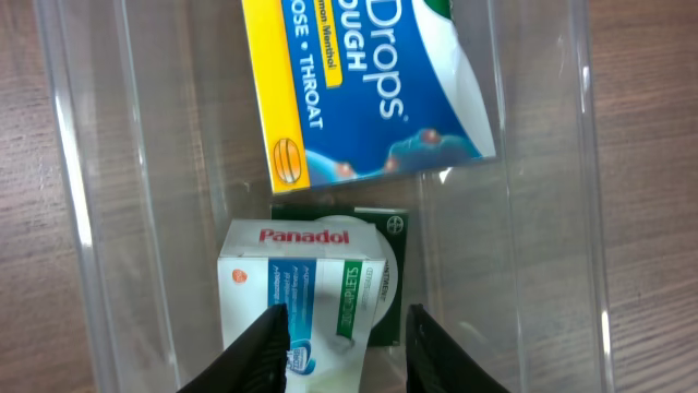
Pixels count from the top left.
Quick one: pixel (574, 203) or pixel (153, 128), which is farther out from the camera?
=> Pixel (574, 203)
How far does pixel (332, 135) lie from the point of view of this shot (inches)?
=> About 4.4 inches
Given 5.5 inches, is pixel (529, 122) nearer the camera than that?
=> No
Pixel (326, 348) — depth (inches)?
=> About 5.0 inches
